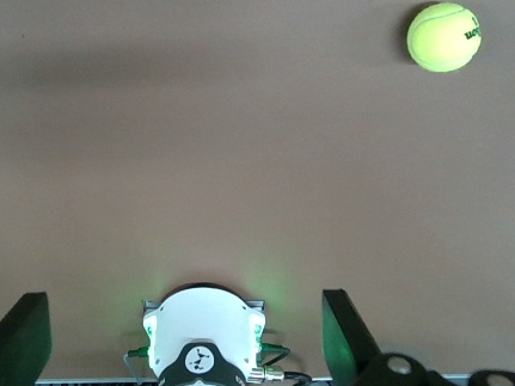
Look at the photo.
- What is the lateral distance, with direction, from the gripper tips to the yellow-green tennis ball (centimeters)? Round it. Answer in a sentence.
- The left/right gap between the gripper fingers and the yellow-green tennis ball measures 23 centimetres right.
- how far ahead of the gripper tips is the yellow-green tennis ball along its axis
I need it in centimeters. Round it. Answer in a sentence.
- Depth-wise, along the approach, the yellow-green tennis ball lies in front of the fingers by 30 centimetres.
